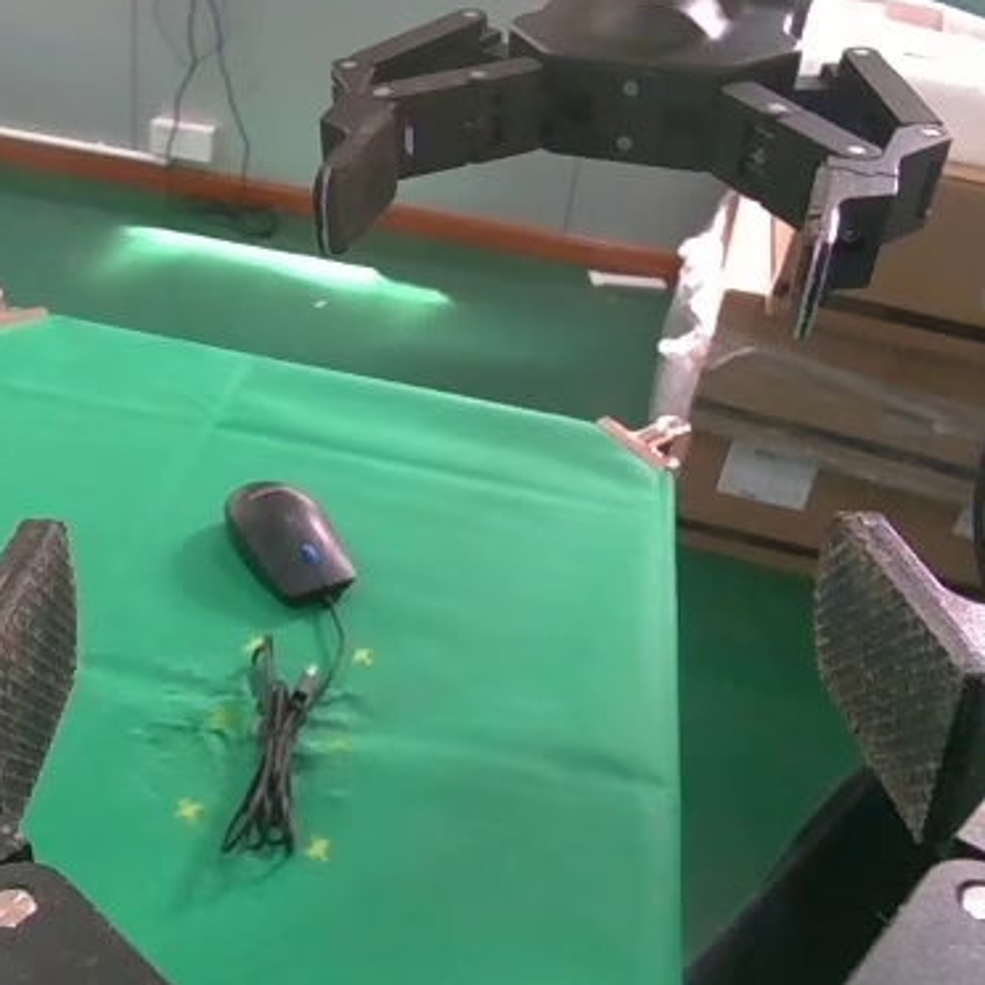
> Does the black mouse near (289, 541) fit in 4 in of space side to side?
yes
